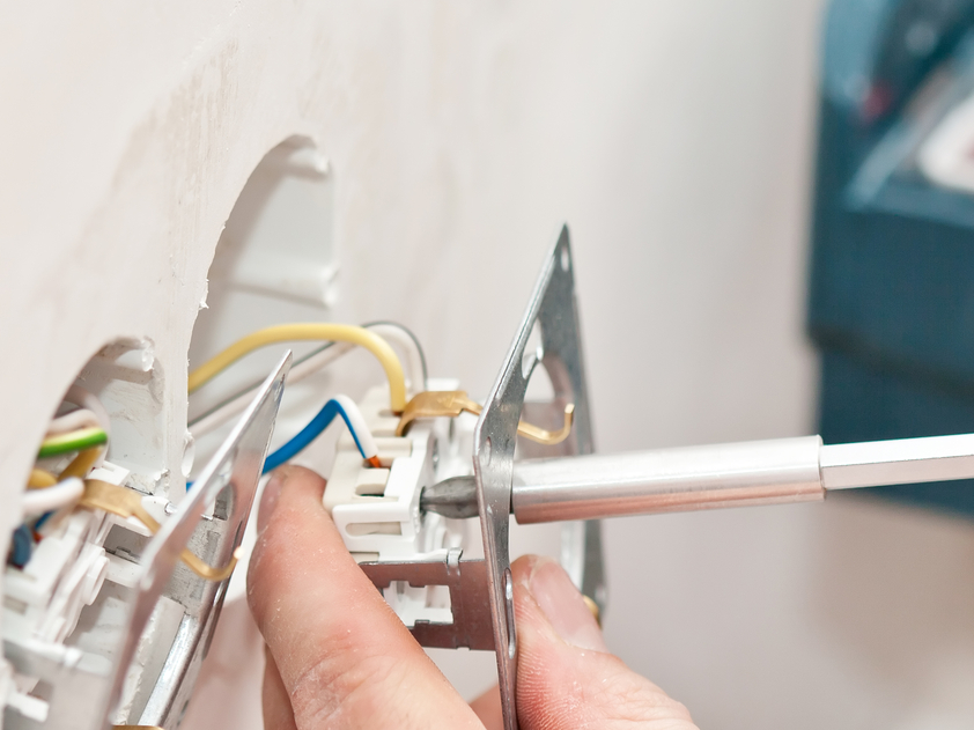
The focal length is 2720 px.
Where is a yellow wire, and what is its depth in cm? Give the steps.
Location: (310, 336)
Endpoints: (194, 368), (398, 359)
Size in the image = sqrt((398 - 194)^2 + (368 - 359)^2) = 204 px
True size ≈ 2.8 cm
Distance = focal length * true size / size in the image = 2720 * 2.8 / 204 = 37.3 cm
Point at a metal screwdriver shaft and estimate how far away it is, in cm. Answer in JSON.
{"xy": [801, 470], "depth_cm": 35.4}
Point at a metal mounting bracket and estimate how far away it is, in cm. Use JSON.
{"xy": [500, 454], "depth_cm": 35.8}
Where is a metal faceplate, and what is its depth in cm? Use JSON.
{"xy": [160, 646], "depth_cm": 36.5}
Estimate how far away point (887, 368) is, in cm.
55.2
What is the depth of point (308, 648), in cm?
34.5
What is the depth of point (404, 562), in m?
0.360
